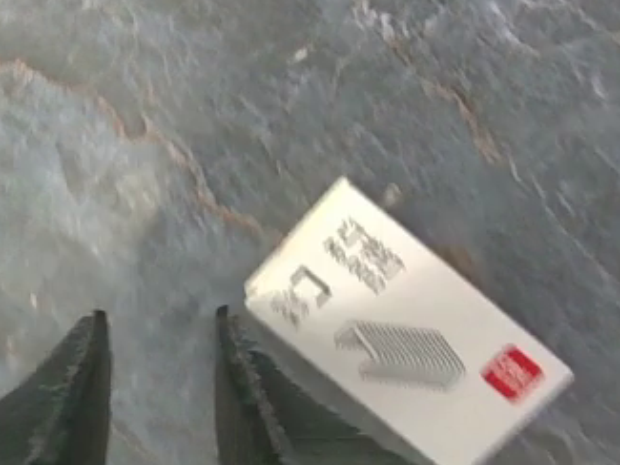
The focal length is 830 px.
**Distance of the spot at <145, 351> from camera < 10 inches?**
Yes.

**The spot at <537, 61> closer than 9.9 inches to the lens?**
Yes.

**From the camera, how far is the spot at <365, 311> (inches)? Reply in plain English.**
Relative to the camera, the spot at <365, 311> sits at a depth of 6.2 inches.

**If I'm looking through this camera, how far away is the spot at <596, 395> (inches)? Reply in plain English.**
From the viewpoint of this photo, the spot at <596, 395> is 7.0 inches away.

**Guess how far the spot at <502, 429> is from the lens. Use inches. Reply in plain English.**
The spot at <502, 429> is at a depth of 6.4 inches.

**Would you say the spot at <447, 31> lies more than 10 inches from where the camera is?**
No.

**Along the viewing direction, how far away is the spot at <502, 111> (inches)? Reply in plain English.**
From the viewpoint of this photo, the spot at <502, 111> is 6.4 inches away.

